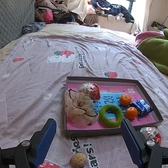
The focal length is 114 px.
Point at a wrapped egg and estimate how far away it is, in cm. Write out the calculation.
Location: (89, 90)
Edges: (81, 84), (100, 95)
Size in the image = sqrt((100 - 81)^2 + (95 - 84)^2) = 22 px
True size ≈ 6.8 cm
Distance = focal length * true size / size in the image = 114 * 6.8 / 22 = 35.2 cm
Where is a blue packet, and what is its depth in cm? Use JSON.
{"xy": [143, 108], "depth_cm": 33.3}
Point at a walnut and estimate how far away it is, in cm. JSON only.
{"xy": [78, 161], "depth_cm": 19.8}
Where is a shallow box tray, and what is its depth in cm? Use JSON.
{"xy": [140, 93], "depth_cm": 43.0}
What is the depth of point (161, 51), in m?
0.676
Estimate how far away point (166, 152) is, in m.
0.066
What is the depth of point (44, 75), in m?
0.433
